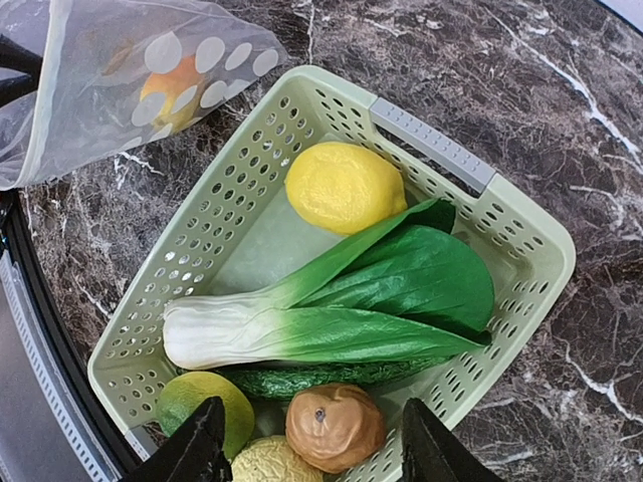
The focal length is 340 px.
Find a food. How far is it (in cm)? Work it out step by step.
Pixel: (343, 188)
Edge pixels: (293, 208), (390, 163)
Size in pixels = √((390 - 293)² + (208 - 163)²) = 107 px
Physical size ≈ 7.0 cm
Distance from the camera = focal length · physical size / size in pixels = 340 · 7.0 / 107 = 22.2 cm
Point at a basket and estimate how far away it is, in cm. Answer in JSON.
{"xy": [235, 236], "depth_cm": 27.8}
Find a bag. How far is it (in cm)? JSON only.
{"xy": [135, 70], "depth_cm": 18.1}
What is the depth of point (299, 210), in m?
0.23
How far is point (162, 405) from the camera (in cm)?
20.7
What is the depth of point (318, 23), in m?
0.31
